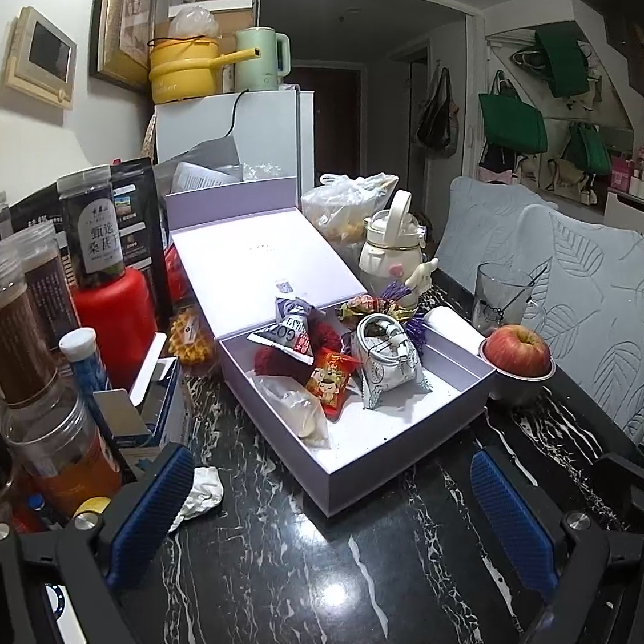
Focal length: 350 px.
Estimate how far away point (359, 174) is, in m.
3.708
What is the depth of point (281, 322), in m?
0.356
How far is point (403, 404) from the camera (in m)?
0.382
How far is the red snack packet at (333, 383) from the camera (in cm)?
36.8
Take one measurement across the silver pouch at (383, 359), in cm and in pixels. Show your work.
Physical size ≈ 9.0 cm
Edge pixels: (368, 314), (394, 389)
Size in the image = √((394 - 368)² + (389 - 314)²) = 79 px
